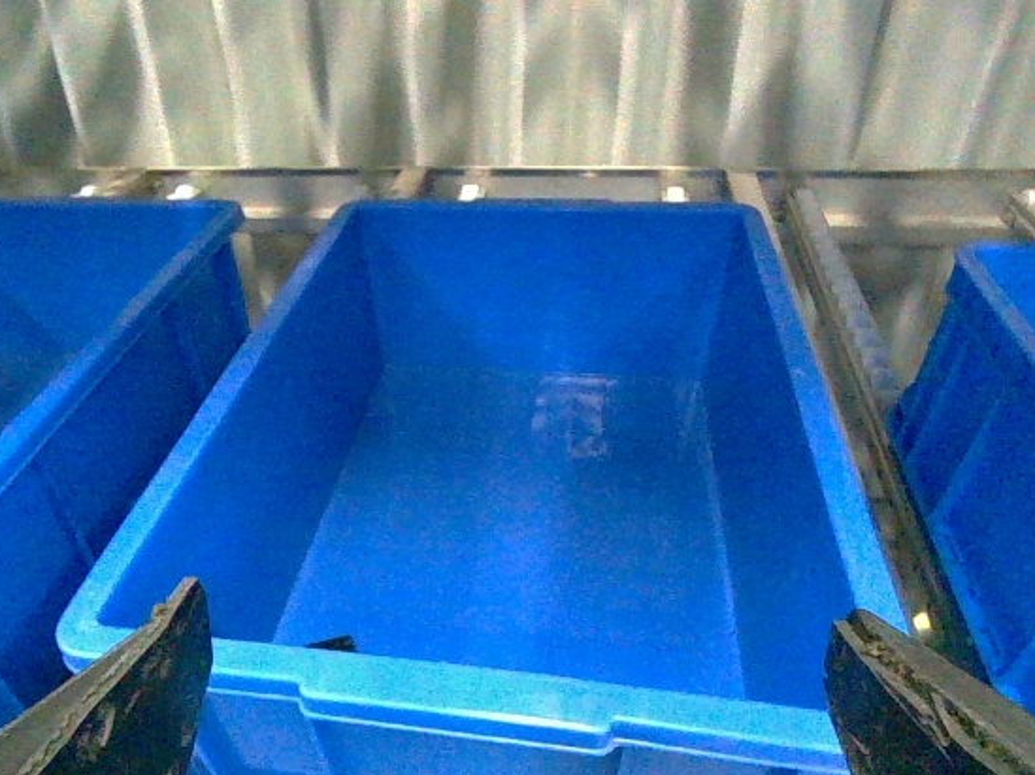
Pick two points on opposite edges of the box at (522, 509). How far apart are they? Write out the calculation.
Actual span ~ 35.6 cm
Edges: (169, 456), (884, 565)
Span in pixels = sqrt((884 - 169)**2 + (565 - 456)**2) = 723 px
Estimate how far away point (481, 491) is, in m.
0.63
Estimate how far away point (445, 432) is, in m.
0.70
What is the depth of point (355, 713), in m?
0.29
